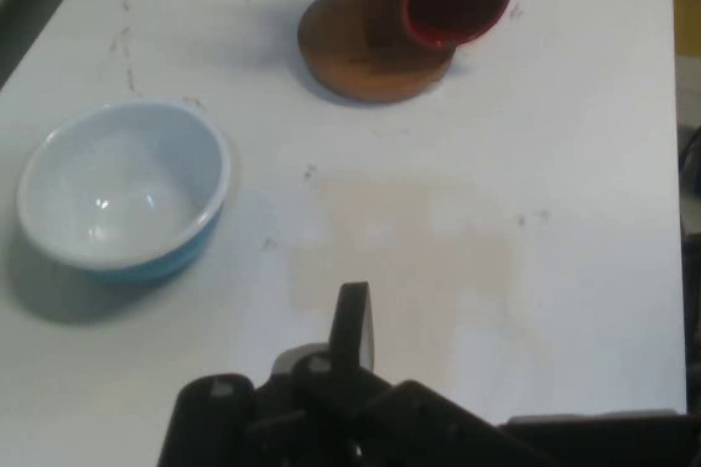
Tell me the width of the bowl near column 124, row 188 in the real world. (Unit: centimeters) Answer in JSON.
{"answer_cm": 14.2}
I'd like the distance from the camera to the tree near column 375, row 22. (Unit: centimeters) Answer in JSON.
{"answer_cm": 66.5}
